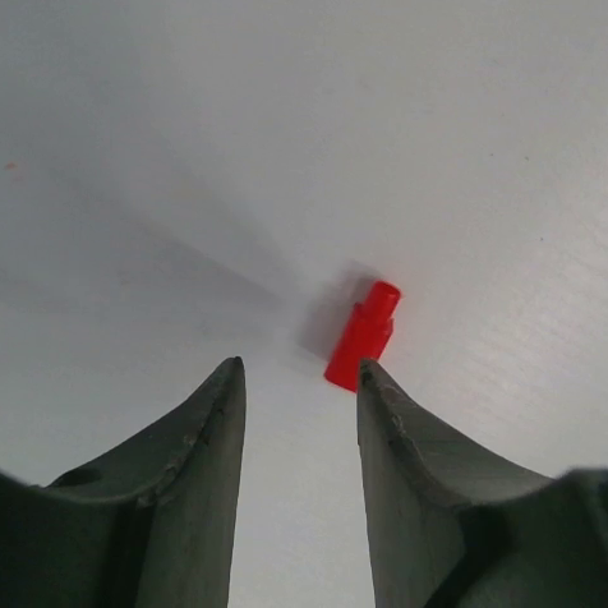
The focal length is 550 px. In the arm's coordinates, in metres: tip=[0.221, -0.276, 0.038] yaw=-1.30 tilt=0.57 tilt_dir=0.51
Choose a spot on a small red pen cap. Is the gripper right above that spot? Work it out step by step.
Small red pen cap: pixel (369, 327)
Spot straight below the gripper: (313, 334)
Offset right in the picture: about 0.017 m
Offset up in the picture: about 0.006 m
Picture right, in the arm's axes = (cos(yaw), sin(yaw)) = (cos(-1.30), sin(-1.30)) = (0.267, -0.964)
Picture up, in the arm's axes = (-sin(yaw), cos(yaw)) = (0.964, 0.267)
Move = offset right * picture right + offset up * picture up = 0.017 * (0.267, -0.964) + 0.006 * (0.964, 0.267) = (0.010, -0.015) m
New position = tip + move = (0.221, -0.276) + (0.010, -0.015) = (0.231, -0.291) m
Length of the move = sqrt(0.010^2 + (-0.015)^2) = 0.018 m
Lined up (within 0.02 m)? 0.018 < 0.02, so yes
